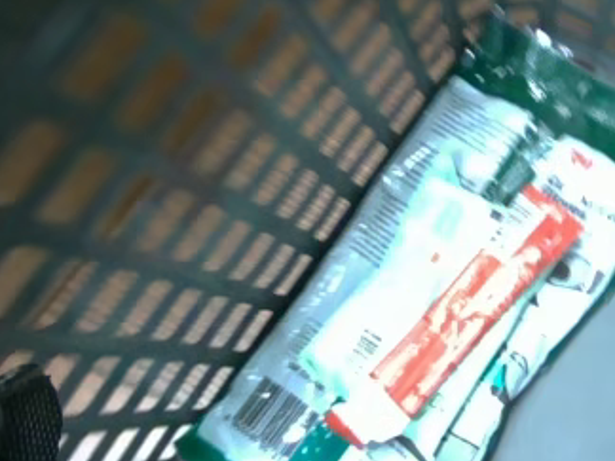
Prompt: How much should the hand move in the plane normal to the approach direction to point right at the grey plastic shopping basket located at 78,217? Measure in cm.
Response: 9.5 cm left, then 2.4 cm down

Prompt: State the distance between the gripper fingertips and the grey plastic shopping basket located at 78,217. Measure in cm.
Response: Roughly 13.9 cm

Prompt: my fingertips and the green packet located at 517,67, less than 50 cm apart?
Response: Yes

